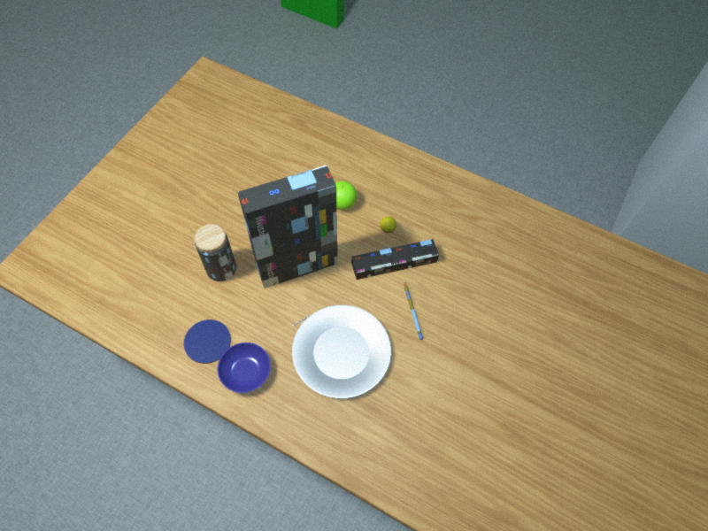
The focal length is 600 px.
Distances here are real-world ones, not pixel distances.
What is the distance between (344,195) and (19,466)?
1.379 meters

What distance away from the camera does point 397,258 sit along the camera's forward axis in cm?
137.1

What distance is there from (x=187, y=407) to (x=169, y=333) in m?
0.762

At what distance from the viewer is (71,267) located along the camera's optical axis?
1.387 m

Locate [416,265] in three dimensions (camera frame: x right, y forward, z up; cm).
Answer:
(14.4, 139.3, 0.1)

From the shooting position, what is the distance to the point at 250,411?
1.232 meters

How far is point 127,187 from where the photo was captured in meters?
1.500

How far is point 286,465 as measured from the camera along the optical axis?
190.2 cm

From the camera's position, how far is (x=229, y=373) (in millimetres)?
1264

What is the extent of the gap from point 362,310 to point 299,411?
0.257m

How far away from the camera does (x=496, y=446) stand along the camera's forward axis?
1205 mm

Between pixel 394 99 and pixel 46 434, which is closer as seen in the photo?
pixel 46 434

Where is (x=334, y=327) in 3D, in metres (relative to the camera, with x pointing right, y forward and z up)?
(-0.042, 1.320, -0.137)

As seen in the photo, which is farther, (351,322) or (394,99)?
(394,99)

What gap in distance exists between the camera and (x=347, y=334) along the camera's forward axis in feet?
4.305

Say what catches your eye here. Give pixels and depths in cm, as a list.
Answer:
- box [395,259]: 137.0 cm
- pen [413,311]: 133.7 cm
- jar [215,252]: 126.6 cm
- plate [342,351]: 129.3 cm

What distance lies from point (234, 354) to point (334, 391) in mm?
226
